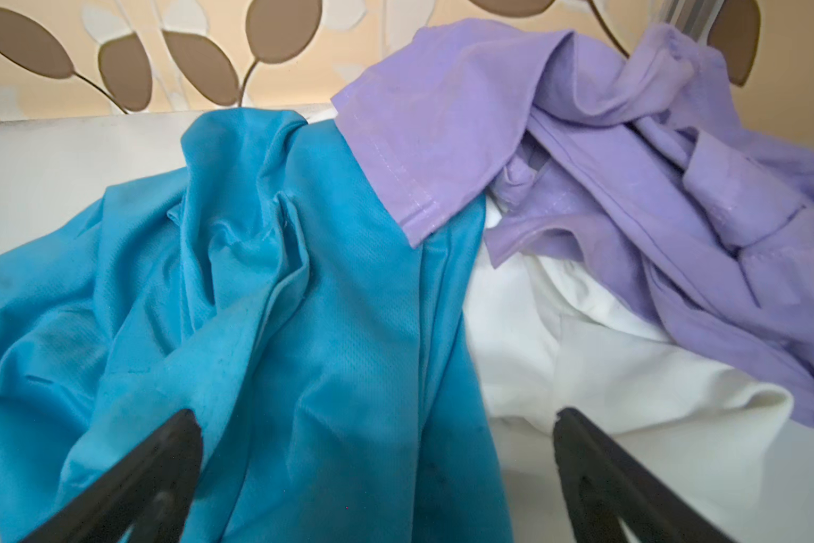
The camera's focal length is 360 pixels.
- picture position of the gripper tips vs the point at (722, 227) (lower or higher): lower
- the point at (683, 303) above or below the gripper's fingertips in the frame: above
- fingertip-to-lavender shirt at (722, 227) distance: 168 mm
